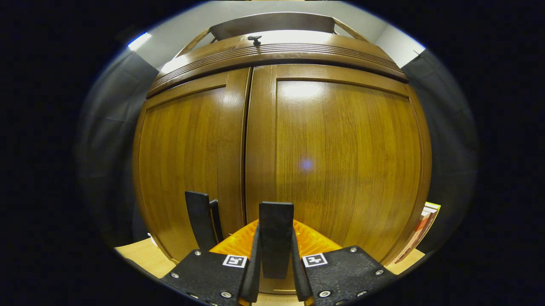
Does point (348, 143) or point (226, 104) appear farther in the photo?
point (226, 104)

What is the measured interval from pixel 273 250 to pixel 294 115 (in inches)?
6.46

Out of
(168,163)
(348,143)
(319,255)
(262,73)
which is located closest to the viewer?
(319,255)

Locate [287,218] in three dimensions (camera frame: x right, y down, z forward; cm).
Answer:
(1.2, 6.2, 10.8)

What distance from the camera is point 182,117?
17.9 cm

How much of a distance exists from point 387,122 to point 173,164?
0.323 metres

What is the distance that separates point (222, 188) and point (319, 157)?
126 millimetres

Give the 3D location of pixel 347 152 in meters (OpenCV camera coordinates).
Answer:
(0.083, -0.004, 0.138)

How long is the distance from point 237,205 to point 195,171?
82 mm

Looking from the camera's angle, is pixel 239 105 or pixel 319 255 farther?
pixel 239 105

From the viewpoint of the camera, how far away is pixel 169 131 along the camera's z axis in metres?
0.182

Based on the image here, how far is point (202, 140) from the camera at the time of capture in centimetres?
17.0

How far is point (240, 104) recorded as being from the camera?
16.3cm

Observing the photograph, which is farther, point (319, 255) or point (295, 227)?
point (295, 227)

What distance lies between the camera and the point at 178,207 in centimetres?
17.3

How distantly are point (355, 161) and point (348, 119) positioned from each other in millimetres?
56

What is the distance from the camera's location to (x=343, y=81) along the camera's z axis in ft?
0.457

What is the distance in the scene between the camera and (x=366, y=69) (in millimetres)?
137

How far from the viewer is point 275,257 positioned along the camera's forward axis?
0.097m

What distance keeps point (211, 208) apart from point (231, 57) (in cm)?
27.7

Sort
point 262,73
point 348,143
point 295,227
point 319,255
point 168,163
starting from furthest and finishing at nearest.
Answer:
point 168,163, point 262,73, point 348,143, point 295,227, point 319,255

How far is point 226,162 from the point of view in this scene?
16.3cm

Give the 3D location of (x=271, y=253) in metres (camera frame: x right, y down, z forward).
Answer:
(-0.001, 0.105, 0.099)
